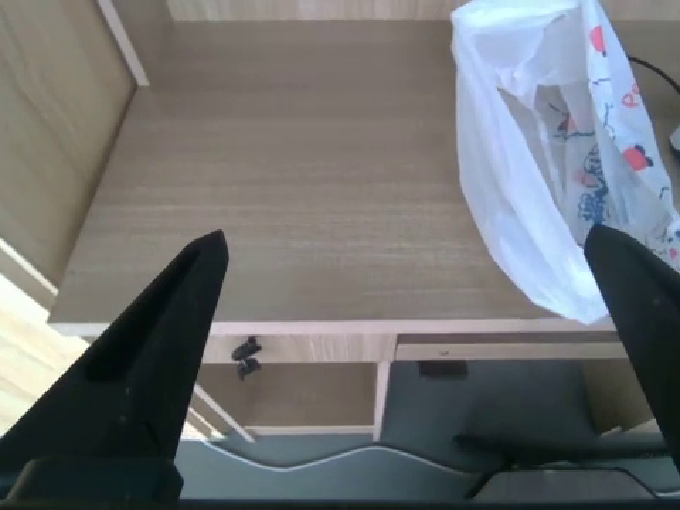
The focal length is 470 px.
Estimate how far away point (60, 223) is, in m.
0.462
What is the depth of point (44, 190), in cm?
43.9
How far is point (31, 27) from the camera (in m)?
0.414
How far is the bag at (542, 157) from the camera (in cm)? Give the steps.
Physical span: about 20.2 cm
Opposite edges: (462, 184), (649, 122)
Span in pixels = sqrt((649 - 462)^2 + (184 - 122)^2) = 197 px
Distance = focal length * physical span / span in pixels = 470 * 20.2 / 197 = 48.2 cm
